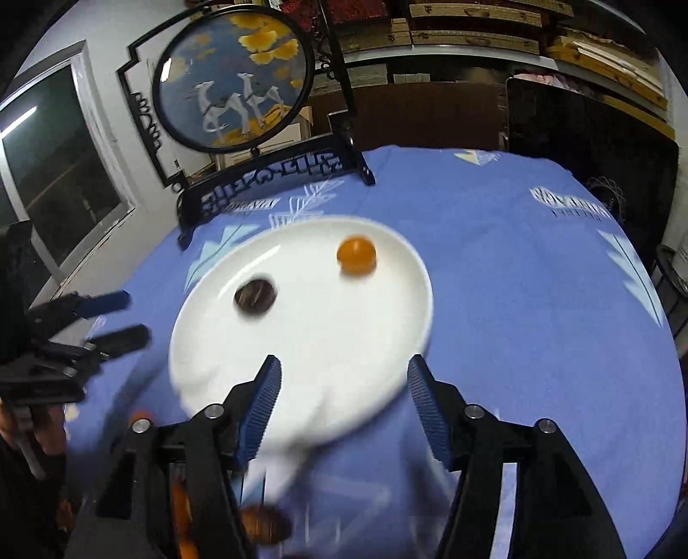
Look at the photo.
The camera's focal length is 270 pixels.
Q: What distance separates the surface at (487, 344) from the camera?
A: 196 millimeters.
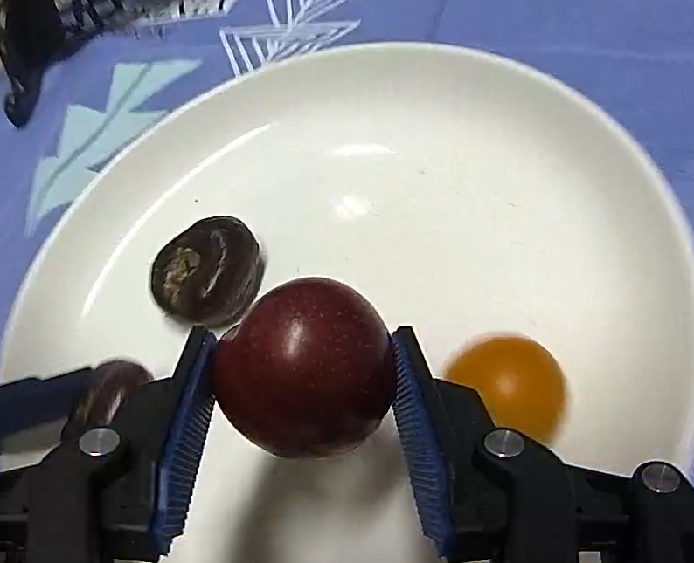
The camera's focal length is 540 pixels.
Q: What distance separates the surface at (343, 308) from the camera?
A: 108 millimeters.
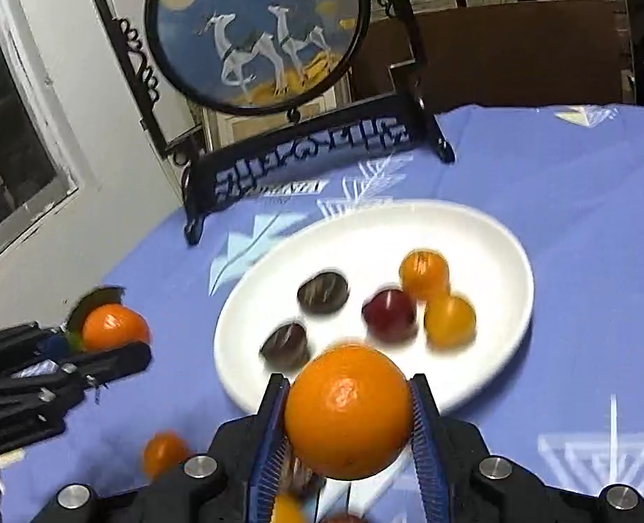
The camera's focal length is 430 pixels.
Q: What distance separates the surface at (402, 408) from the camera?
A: 100 millimeters.
